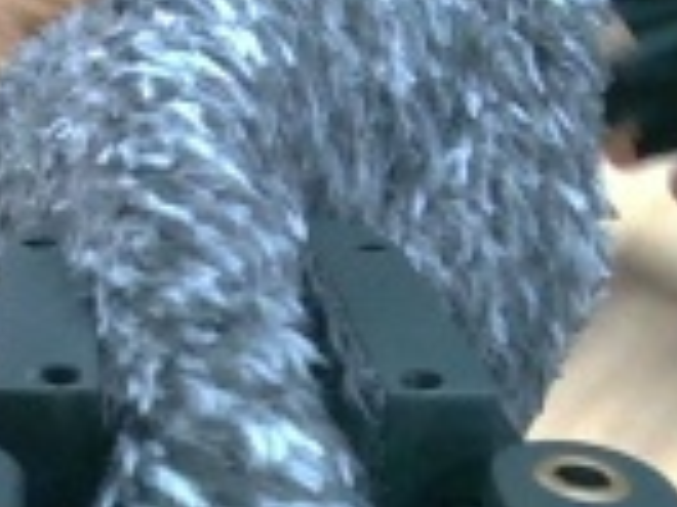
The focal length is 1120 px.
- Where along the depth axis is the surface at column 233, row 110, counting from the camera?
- Approximately 0.101 m.
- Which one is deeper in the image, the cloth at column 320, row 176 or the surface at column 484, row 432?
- I'd go with the cloth at column 320, row 176.
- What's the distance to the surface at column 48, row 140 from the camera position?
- Roughly 0.103 m from the viewpoint.
